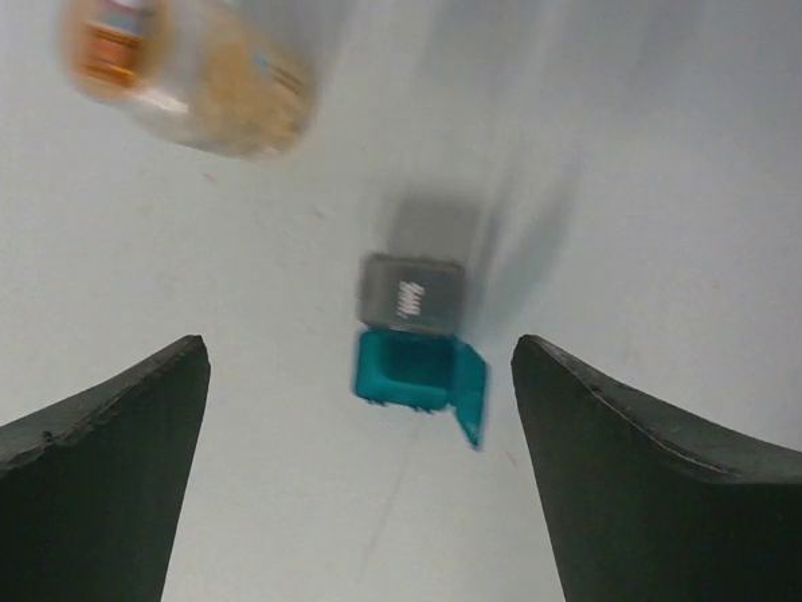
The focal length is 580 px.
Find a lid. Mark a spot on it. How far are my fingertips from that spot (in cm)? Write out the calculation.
Where the fingertips would meet: pixel (360, 348), depth ≈ 14.9 cm
Lid: pixel (469, 374), depth ≈ 20.0 cm
Forward = object depth - fingertip depth = 20.0 - 14.9 = 5.1 cm
Right of the fingertips ≈ 3.8 cm
Down from the fingertips ≈ 1.5 cm
Distance = sqrt(forward^2 + right^2 + down^2) = sqrt(5.1^2 + 3.8^2 + 1.5^2) = 6.5 cm
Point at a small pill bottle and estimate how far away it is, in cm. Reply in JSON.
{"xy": [165, 57], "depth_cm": 15.8}
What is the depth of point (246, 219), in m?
0.258
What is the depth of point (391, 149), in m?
0.238
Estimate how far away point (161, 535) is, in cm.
11.5
